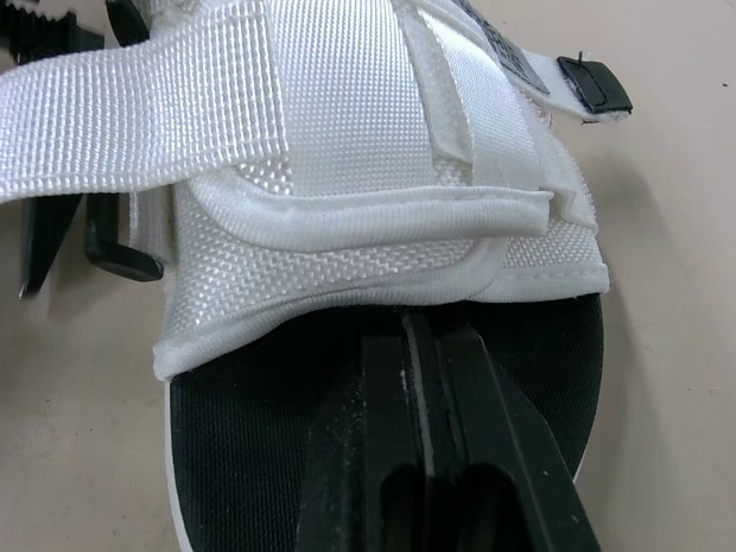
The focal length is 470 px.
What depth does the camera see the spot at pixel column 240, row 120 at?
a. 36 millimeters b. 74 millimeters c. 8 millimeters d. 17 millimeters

b. 74 millimeters

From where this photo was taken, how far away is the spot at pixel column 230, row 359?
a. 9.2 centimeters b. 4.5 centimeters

a. 9.2 centimeters

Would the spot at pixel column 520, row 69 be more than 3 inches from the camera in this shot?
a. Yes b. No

a. Yes

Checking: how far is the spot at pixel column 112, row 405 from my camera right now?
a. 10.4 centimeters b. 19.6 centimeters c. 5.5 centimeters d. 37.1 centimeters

a. 10.4 centimeters

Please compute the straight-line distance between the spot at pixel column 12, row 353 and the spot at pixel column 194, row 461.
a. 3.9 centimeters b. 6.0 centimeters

b. 6.0 centimeters

